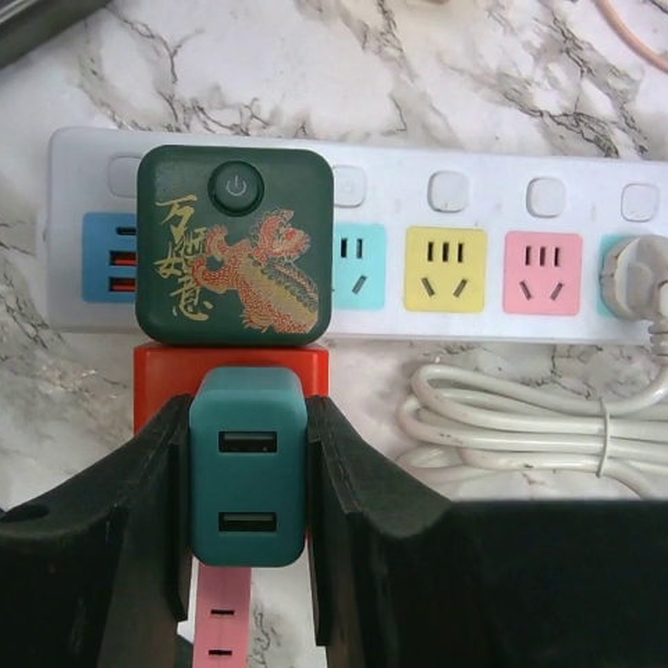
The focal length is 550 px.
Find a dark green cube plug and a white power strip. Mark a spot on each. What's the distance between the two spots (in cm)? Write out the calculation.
Dark green cube plug: at (234, 221), depth ≈ 15.3 cm
White power strip: at (465, 247), depth ≈ 22.5 cm
Difference across the image ≈ 9.0 cm
Depth difference = 22.5 - 15.3 = 7.2 cm
Straight-line distance = √(difference across the image² + depth difference²) = √(9.0² + 7.2²) = 11.5 cm
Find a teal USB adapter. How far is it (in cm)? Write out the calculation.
Pixel: (249, 409)
Opposite edges: (191, 467), (305, 467)
Apparent size = 305 - 191 = 114 px
Real size ≈ 2.5 cm
Depth = focal length · real size / apparent size = 550 · 2.5 / 114 = 12.1 cm
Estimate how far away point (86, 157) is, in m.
0.21
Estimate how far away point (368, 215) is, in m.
0.22
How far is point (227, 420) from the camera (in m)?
0.12
